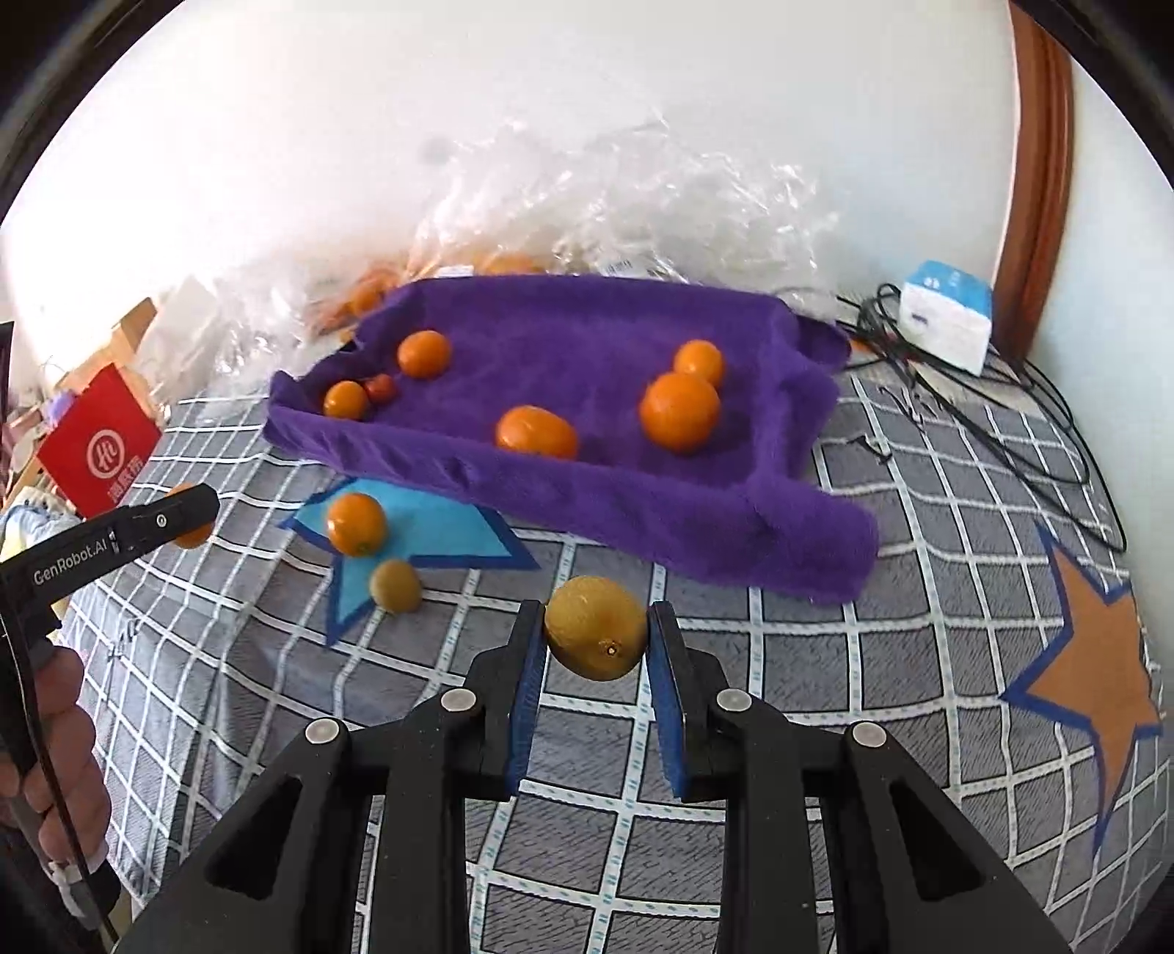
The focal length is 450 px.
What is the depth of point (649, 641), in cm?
10.6
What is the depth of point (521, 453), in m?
0.202
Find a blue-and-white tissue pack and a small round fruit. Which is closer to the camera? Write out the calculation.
Blue-and-white tissue pack: at (943, 316), depth: about 26.9 cm
Small round fruit: at (596, 627), depth: about 10.2 cm
Depths: 10.2 < 26.9
Answer: small round fruit
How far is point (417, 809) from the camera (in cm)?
4.9
